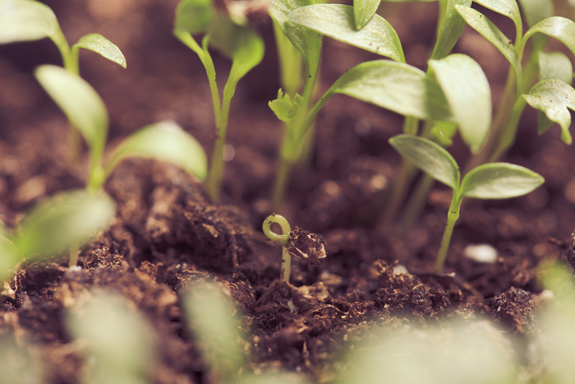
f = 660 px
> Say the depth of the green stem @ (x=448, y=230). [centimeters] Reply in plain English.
Looking through the camera, the green stem @ (x=448, y=230) is about 10.2 centimeters away.
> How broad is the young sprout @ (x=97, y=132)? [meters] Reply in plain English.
The true width of the young sprout @ (x=97, y=132) is 0.023 meters.
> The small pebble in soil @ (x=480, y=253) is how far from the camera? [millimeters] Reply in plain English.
The estimated depth of the small pebble in soil @ (x=480, y=253) from the camera is 116 millimeters.
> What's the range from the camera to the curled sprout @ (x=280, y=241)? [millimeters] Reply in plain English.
The curled sprout @ (x=280, y=241) lies at roughly 97 millimeters from the camera.
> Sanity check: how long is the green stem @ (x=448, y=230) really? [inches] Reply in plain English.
Based on the photo, the length of the green stem @ (x=448, y=230) is estimated at 0.5 inches.
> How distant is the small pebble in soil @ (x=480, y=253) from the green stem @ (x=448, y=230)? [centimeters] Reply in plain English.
The direct distance between the green stem @ (x=448, y=230) and the small pebble in soil @ (x=480, y=253) works out to 1.7 centimeters.
